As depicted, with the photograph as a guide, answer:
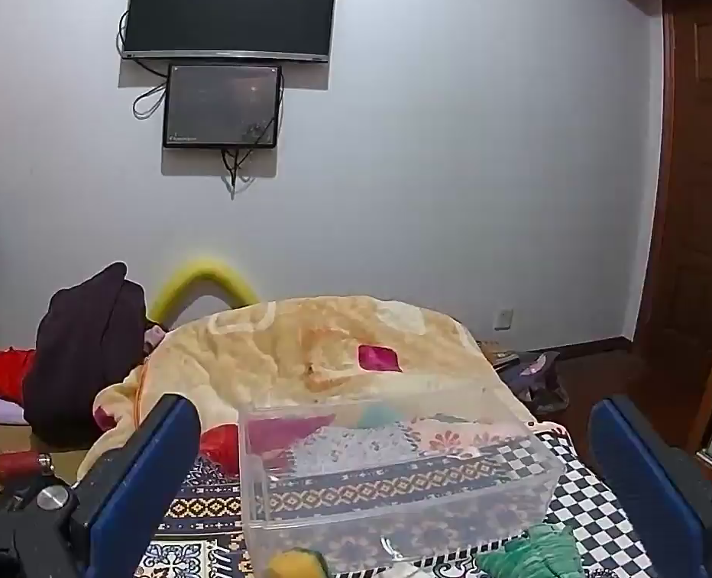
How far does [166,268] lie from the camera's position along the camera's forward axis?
163.4 centimetres

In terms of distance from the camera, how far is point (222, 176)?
5.253 feet

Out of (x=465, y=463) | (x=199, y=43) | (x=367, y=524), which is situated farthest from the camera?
(x=199, y=43)

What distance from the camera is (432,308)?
6.476 feet

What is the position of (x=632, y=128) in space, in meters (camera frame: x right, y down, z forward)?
(1.423, -0.825, 2.020)

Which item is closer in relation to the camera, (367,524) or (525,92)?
(367,524)

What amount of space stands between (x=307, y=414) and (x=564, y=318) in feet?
6.819

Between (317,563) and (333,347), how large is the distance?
2.289 ft

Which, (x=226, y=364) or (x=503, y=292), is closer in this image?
(x=226, y=364)

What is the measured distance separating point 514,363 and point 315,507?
1.435 metres

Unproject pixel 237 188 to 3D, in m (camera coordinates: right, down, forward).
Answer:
(-0.428, -0.355, 1.628)

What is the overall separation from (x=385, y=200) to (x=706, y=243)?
5.086ft

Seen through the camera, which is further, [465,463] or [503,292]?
[503,292]

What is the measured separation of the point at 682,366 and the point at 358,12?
7.254 feet

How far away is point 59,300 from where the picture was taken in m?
0.991

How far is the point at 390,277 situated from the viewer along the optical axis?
188.4cm

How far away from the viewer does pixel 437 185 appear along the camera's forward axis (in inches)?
71.87

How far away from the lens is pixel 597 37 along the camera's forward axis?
1.824 metres

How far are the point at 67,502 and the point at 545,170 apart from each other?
215.7cm

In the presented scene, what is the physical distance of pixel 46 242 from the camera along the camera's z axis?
4.835 ft

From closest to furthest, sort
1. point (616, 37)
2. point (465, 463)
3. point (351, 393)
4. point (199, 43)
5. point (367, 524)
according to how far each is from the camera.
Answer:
point (367, 524), point (465, 463), point (351, 393), point (199, 43), point (616, 37)

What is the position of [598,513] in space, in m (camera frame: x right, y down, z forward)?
(0.227, 0.221, 0.371)

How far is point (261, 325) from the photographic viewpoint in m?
0.971
